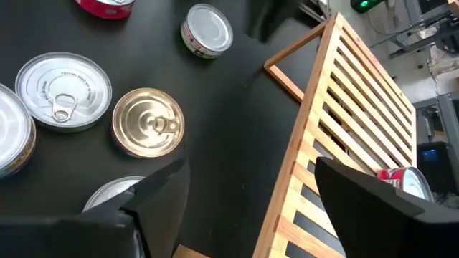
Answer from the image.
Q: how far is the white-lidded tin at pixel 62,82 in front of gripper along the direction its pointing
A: 15.8 centimetres
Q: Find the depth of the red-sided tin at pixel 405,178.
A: 27.2 centimetres
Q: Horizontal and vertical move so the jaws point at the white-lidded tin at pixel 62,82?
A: 19.1 centimetres left; 1.4 centimetres up
